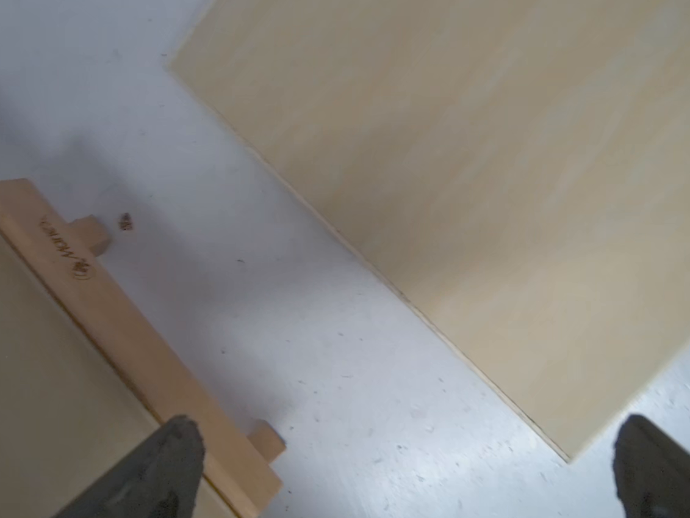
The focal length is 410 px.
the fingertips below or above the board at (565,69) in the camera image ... Below
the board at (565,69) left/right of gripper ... Right
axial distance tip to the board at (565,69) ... 18.9 cm
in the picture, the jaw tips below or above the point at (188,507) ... Above
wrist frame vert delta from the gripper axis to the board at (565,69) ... 6.0 cm up
